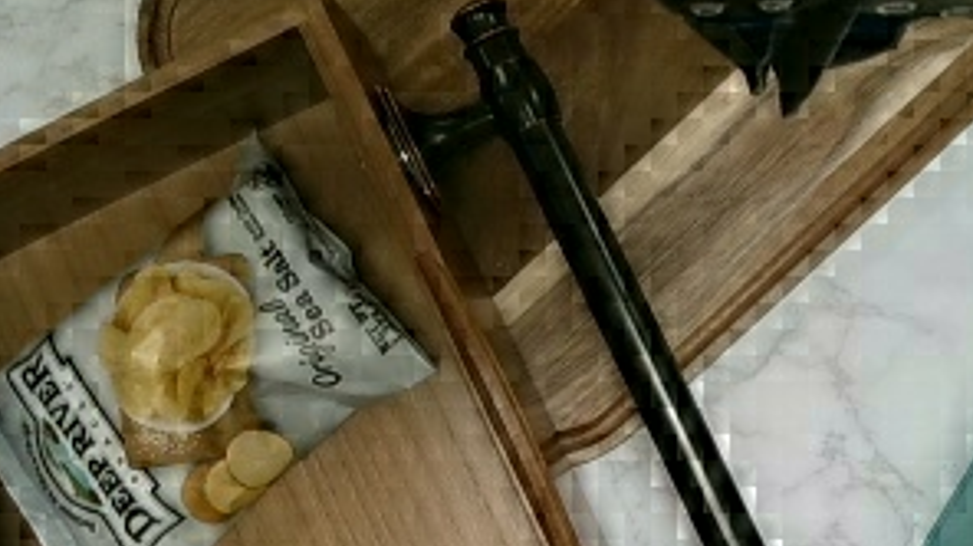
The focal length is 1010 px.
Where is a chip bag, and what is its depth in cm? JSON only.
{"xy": [198, 376], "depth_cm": 40.6}
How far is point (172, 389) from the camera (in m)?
0.411
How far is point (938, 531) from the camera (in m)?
0.460
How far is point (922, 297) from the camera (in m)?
0.469
